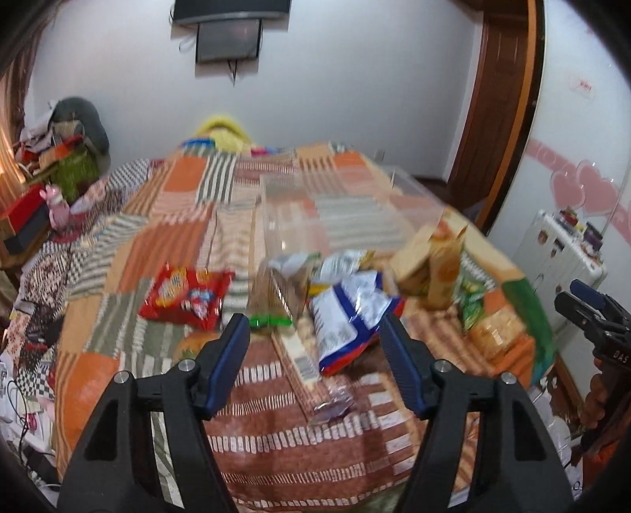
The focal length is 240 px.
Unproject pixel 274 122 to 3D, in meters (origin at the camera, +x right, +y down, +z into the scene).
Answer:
(-0.285, -0.908, 1.460)

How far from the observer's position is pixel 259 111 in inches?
54.33

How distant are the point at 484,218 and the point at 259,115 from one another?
1.565 meters

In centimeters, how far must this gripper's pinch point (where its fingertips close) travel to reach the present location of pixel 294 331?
9.4

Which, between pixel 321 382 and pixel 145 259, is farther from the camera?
pixel 145 259

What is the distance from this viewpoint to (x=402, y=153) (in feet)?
6.267

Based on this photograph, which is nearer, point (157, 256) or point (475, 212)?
point (157, 256)

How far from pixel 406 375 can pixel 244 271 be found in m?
0.275

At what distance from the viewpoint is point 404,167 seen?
2021mm

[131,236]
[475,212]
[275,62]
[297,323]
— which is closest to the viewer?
[297,323]

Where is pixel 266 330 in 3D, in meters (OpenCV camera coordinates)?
(-0.053, 0.079, 0.245)

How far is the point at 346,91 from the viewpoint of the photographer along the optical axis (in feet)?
4.707

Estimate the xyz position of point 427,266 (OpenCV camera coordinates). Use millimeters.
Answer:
(125, 12, 252)

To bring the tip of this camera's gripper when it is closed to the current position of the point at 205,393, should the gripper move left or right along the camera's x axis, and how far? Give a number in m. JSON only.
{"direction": "left", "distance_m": 0.033}

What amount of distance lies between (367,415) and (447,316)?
15.4 centimetres

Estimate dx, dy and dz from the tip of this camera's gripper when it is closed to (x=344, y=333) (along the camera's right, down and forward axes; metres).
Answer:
(0.023, 0.027, 0.054)

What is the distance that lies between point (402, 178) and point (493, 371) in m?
0.337

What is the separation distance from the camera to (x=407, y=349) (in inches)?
3.16

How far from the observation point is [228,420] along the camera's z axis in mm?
172

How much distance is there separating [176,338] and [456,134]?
2.573 m

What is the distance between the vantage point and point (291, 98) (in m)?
1.375

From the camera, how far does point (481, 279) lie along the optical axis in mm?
287

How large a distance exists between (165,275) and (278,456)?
0.896 feet

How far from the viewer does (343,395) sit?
16.1 cm

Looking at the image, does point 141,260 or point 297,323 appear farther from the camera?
point 141,260

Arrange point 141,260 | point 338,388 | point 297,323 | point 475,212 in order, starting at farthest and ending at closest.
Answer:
point 475,212, point 141,260, point 297,323, point 338,388

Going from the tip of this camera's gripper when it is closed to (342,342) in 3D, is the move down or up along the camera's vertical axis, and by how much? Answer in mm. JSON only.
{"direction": "down", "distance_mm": 33}
